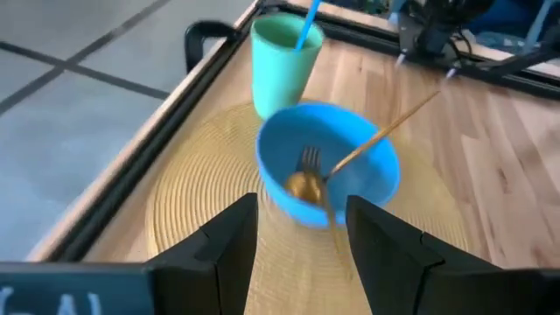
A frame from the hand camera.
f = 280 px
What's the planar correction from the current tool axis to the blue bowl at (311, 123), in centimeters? The gripper should go 2.5 cm to the right and 2.3 cm down.
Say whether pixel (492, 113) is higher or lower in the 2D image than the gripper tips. In the 2D image, pixel (492, 113) appears higher than the gripper tips.
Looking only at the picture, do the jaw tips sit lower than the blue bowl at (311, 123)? Yes.
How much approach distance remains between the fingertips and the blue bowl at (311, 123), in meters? Still 0.249 m.
